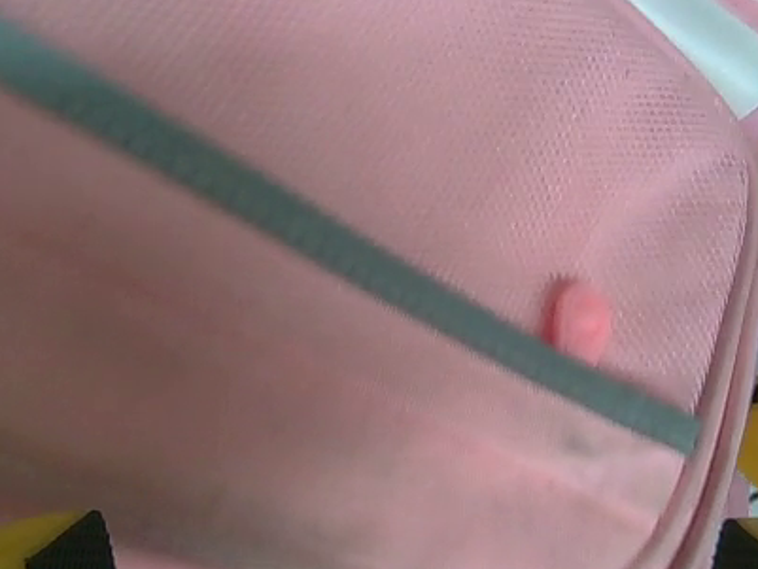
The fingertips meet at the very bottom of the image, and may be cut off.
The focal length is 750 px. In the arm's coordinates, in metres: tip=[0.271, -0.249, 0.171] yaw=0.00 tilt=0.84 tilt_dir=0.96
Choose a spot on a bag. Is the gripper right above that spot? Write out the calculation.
Bag: at (288, 191)
Going straight down, the gripper lands at: (272, 516)
Offset right in the picture ≈ 0.000 m
Offset up in the picture ≈ 0.059 m
Picture right, in the arm's axes = (cos(yaw), sin(yaw)) = (cos(0.00), sin(0.00)) = (1.000, 0.000)
Picture up, in the arm's axes = (-sin(yaw), cos(yaw)) = (0.000, 1.000)
Move = offset right × picture right + offset up × picture up = 0.000 × (1.000, 0.000) + 0.059 × (0.000, 1.000) = (0.000, 0.059) m
New position = tip + move = (0.271, -0.249) + (0.000, 0.059) = (0.271, -0.190) m
Length of the move = √(0.000² + 0.059²) = 0.059 m
Lined up (within 0.02 m)? 0.059 ≥ 0.02, so no
